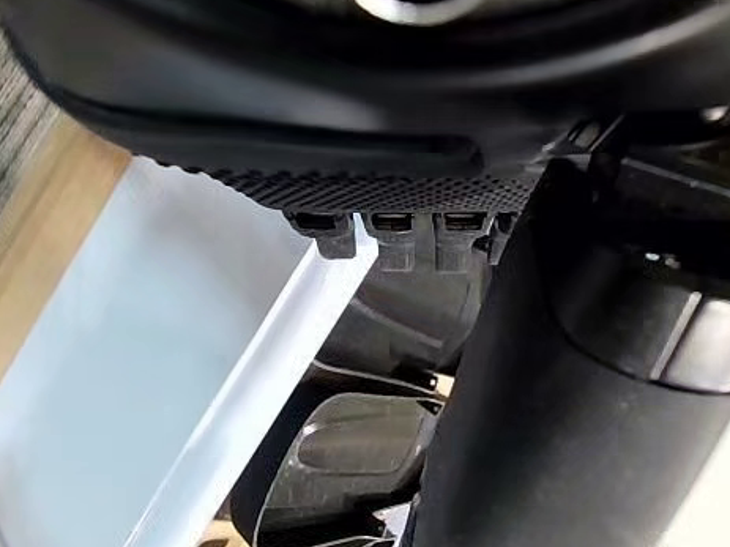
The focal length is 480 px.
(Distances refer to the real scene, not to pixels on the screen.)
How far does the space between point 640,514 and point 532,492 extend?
0.01 meters

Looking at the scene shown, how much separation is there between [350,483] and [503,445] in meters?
0.36

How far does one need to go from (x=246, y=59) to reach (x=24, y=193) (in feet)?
2.02

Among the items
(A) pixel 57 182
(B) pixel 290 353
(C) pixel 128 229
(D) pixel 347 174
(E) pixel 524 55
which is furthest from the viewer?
(A) pixel 57 182

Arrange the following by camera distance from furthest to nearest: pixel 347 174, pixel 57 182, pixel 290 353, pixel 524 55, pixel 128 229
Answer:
1. pixel 57 182
2. pixel 128 229
3. pixel 290 353
4. pixel 347 174
5. pixel 524 55

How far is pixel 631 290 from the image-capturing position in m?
0.05

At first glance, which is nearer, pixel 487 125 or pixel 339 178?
pixel 487 125

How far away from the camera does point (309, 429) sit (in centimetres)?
32.5

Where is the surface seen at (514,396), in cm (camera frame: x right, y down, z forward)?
(1.9, 1.6, 5.8)

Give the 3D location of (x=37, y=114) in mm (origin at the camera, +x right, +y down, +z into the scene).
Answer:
(-323, -158, 544)

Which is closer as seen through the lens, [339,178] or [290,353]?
[339,178]

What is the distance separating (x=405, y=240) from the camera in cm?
14.2

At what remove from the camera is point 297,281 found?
27.5 cm

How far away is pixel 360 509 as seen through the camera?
0.41m

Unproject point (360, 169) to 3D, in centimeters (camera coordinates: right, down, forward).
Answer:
(0.0, -1.4, 6.7)

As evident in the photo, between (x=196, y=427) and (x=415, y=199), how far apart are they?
244 mm

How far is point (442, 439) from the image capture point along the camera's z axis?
71mm

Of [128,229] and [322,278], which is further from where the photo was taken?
[128,229]

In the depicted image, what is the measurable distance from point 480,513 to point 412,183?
0.170 feet

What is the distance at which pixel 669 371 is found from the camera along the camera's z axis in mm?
49

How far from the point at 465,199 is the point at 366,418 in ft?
1.00

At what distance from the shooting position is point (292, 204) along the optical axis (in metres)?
0.10

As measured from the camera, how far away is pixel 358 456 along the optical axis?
379 millimetres
